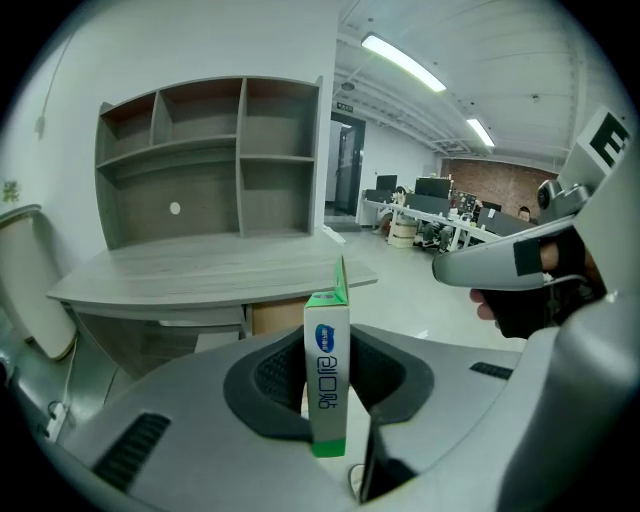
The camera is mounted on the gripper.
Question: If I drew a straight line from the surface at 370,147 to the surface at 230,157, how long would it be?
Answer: about 367.4 centimetres

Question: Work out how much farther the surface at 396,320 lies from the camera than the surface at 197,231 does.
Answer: about 57.5 centimetres

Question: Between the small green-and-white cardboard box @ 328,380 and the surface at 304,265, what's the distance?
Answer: about 27.6 centimetres

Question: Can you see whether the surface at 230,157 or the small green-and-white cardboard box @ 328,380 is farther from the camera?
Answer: the surface at 230,157

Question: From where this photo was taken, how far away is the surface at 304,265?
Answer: about 34.7 centimetres

